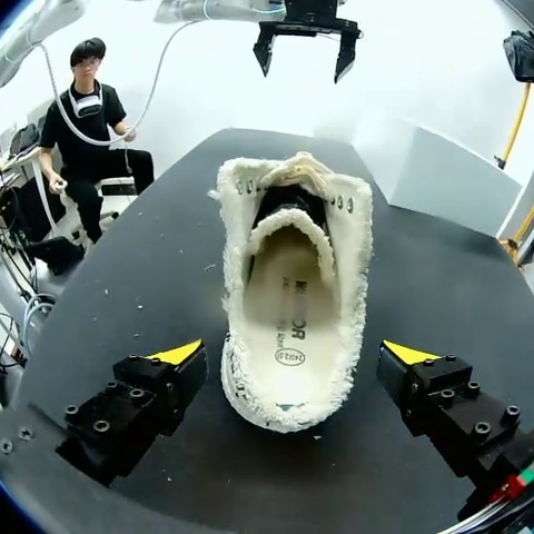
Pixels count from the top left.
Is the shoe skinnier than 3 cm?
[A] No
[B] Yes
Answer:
[A]
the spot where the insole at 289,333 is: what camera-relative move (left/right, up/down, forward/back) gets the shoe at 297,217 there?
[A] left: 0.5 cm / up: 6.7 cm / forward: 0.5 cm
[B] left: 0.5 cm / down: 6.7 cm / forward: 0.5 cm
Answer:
[B]
